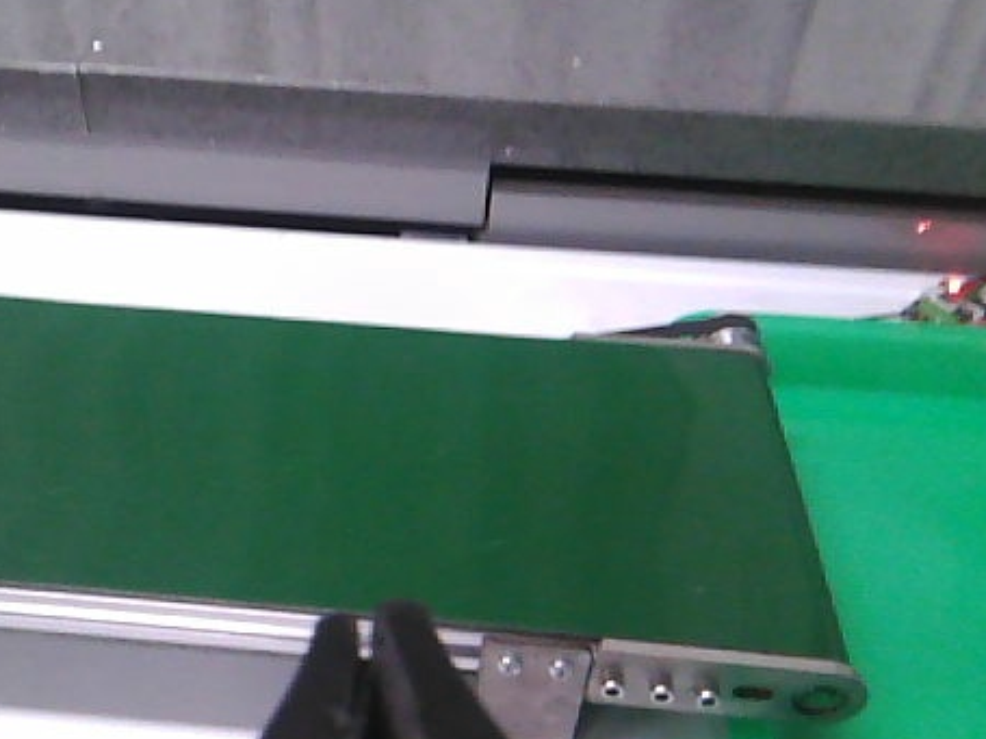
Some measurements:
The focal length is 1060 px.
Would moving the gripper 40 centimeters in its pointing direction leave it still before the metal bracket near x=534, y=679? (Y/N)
N
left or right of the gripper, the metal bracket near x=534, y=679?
Right, no doubt.
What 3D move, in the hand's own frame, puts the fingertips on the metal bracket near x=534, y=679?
You'd move 5.1 centimeters to the right, 12.5 centimeters down and 17.9 centimeters forward.
